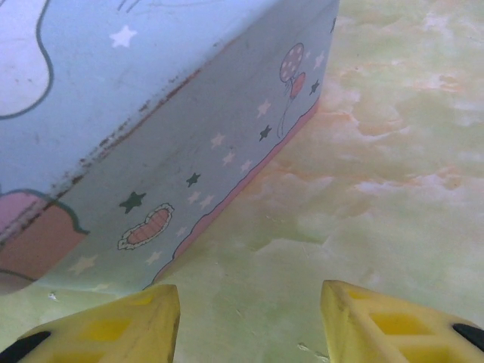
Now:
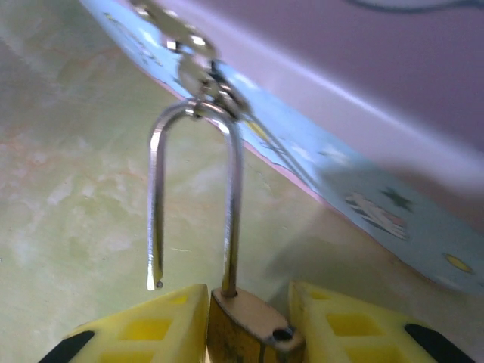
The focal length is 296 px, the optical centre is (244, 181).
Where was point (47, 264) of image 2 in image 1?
out of view
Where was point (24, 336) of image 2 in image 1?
out of view
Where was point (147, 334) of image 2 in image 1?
moved
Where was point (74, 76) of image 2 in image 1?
out of view
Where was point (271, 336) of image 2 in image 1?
moved
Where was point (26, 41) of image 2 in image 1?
out of view
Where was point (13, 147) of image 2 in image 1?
out of view
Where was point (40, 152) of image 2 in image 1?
out of view
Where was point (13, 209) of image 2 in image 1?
out of view
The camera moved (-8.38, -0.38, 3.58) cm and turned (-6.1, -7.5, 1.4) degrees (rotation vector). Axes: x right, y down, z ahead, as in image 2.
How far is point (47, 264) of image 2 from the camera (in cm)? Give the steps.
Match in image 1: out of view, so can't triangulate
Depth by eye: about 12.2 cm
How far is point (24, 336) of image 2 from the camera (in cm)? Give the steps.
Match in image 1: out of view, so can't triangulate
Depth by eye: about 11.5 cm
